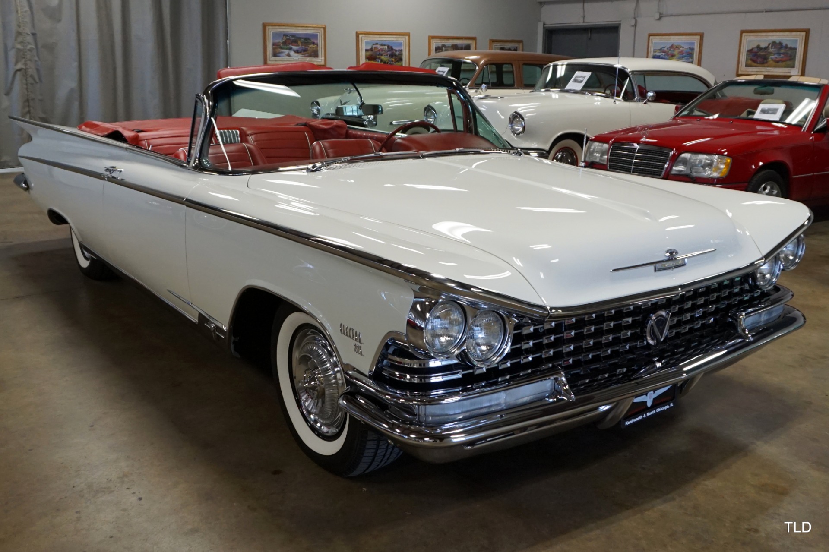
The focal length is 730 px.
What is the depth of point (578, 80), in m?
7.820
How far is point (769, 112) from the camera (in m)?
6.078
